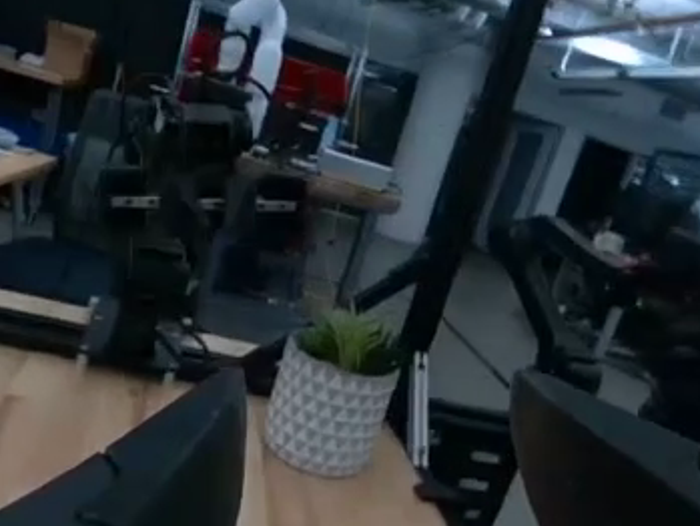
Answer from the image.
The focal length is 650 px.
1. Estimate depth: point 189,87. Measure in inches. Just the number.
25.6
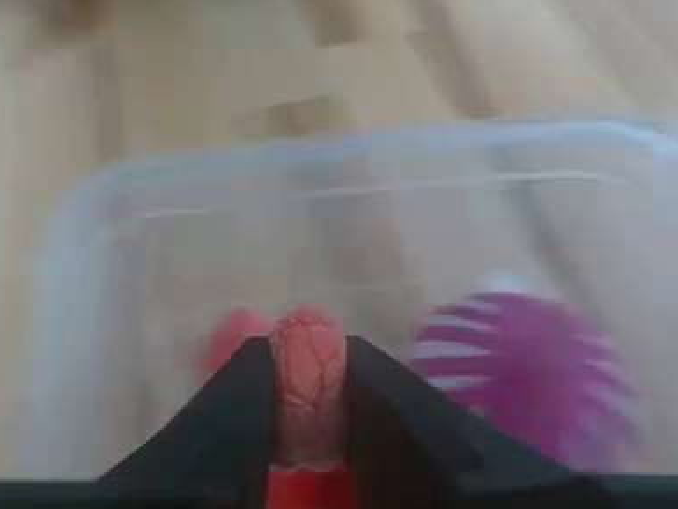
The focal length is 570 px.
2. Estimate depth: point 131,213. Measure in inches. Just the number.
7.8
